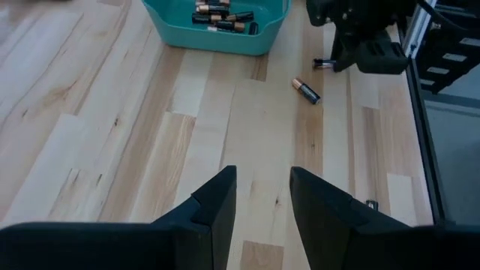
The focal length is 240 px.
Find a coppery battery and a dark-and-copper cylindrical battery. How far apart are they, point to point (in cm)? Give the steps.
Coppery battery: at (199, 18), depth: about 40.3 cm
Dark-and-copper cylindrical battery: at (298, 85), depth: about 36.7 cm
Gap across the image: about 19.8 cm
Depth gap = 40.3 - 36.7 = 3.6 cm
Distance = sqrt(gap across the image^2 + depth gap^2) = sqrt(19.8^2 + 3.6^2) = 20.1 cm
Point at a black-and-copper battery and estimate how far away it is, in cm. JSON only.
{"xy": [214, 11], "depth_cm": 41.1}
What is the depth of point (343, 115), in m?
0.358
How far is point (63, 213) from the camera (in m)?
0.269
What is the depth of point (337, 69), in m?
0.383
